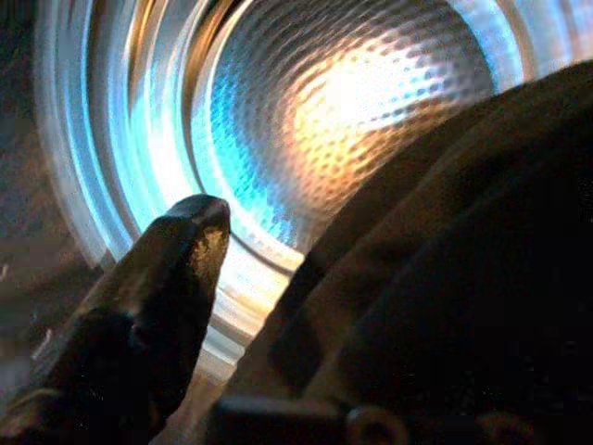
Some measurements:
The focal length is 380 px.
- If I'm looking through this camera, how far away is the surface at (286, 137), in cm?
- Looks like 43.7 cm.
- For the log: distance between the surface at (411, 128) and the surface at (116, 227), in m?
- Close to 0.352 m.
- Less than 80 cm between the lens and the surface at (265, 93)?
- Yes.
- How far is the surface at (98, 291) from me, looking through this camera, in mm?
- I'd estimate 64 mm.
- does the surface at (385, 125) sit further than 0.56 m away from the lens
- No.
